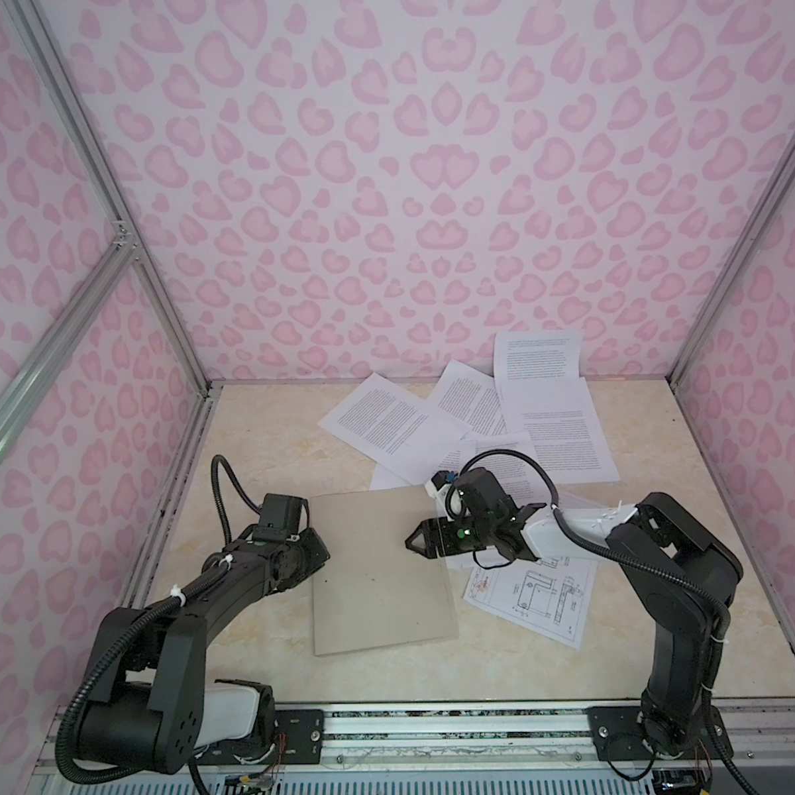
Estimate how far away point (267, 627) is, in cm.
86.1
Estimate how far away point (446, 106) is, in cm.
82.1
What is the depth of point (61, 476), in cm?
80.0
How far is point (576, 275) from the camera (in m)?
1.051
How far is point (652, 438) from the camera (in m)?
1.125
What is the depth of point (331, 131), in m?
0.847
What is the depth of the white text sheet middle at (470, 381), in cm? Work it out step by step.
True size: about 14.0 cm
Edges: (442, 375), (497, 387)
Apparent size = sqrt((497 - 442)^2 + (387 - 375)^2) = 56 px
Focal length: about 500 px
Depth = focal length * true size / apparent size = 500 * 14.0 / 56 = 125.0 cm
